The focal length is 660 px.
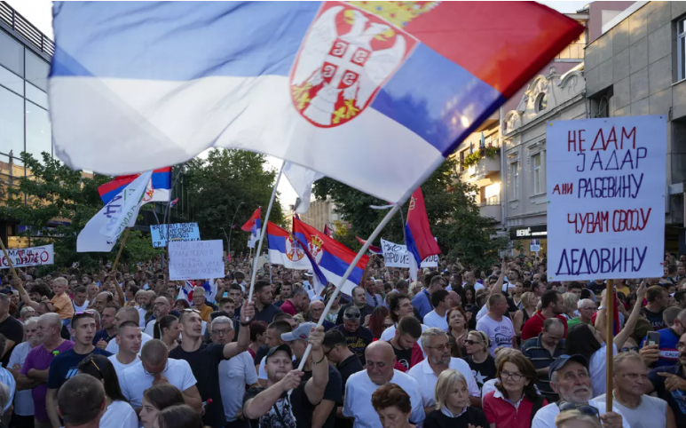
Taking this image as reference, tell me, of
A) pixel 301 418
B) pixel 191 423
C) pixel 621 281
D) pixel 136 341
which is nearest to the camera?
pixel 191 423

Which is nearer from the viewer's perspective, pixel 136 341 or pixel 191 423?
pixel 191 423

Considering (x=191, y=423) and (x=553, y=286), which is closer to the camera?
(x=191, y=423)

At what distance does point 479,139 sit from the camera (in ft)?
152

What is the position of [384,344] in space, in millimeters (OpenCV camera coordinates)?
(336, 1054, 5305)

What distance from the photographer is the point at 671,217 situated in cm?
2442

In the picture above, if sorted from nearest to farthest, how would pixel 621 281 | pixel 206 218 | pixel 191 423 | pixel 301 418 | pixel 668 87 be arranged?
pixel 191 423 < pixel 301 418 < pixel 621 281 < pixel 668 87 < pixel 206 218

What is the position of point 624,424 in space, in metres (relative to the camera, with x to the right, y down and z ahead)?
(1.83, 1.36, 4.29)

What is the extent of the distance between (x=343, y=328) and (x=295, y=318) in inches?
33.4

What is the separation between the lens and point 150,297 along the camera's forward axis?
1109 centimetres

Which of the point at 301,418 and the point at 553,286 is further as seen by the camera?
the point at 553,286

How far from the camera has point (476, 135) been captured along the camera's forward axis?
47594 mm

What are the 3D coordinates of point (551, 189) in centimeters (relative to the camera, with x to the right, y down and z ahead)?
(138, -16, 436)

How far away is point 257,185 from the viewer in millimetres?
67750

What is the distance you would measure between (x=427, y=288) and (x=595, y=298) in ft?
10.3

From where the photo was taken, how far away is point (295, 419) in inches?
194

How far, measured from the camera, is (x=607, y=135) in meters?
4.41

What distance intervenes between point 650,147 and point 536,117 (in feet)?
108

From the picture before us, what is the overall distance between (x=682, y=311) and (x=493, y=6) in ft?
14.3

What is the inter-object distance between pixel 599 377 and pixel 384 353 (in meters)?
2.15

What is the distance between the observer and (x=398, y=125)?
3.86 metres

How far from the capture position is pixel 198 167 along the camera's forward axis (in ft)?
218

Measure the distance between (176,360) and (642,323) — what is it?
5.55m
